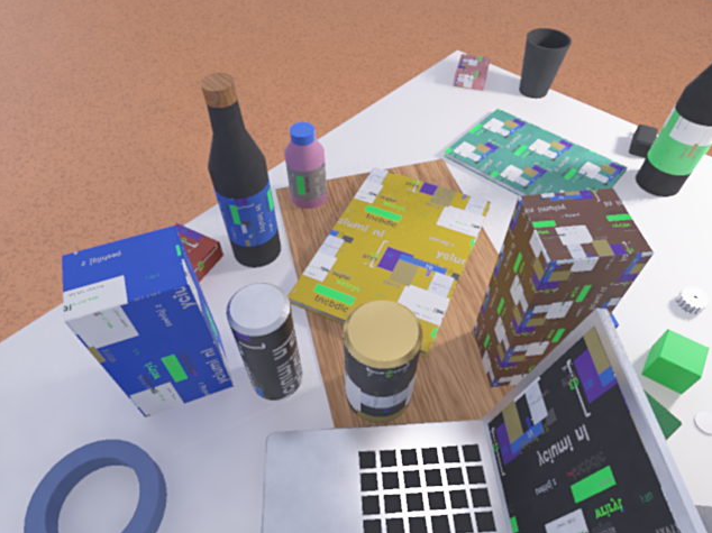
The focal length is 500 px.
deeper object, the box at [472, 72] vs the gear at [692, 300]: the box
the book at [531, 158] depth estimate: 72.5 centimetres
the spot at pixel [645, 118] camera range: 189.6 centimetres
the spot at pixel [516, 42] → the bottle at [306, 167] length: 202.2 centimetres
range to the spot at pixel [516, 42]: 225.8 centimetres
